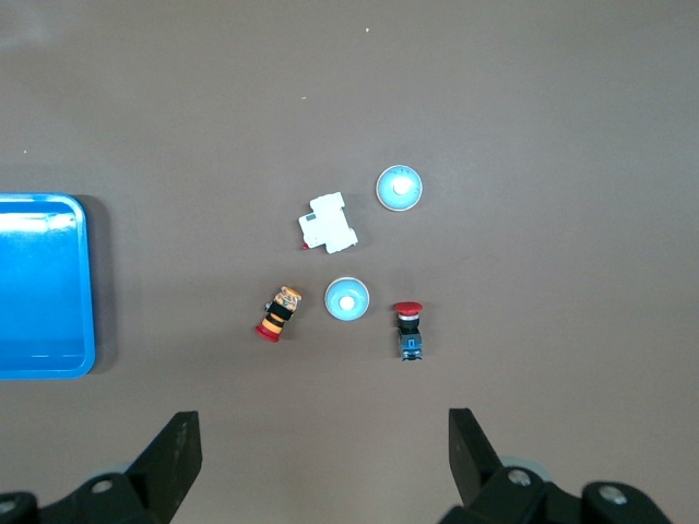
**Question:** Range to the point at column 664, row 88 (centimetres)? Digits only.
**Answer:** 59.1

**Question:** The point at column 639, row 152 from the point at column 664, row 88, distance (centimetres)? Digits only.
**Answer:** 9.2

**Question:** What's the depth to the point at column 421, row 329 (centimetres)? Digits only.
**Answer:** 62.6

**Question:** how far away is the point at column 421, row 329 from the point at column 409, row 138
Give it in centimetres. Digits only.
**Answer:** 27.7

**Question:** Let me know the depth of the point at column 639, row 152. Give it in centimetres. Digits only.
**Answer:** 60.0

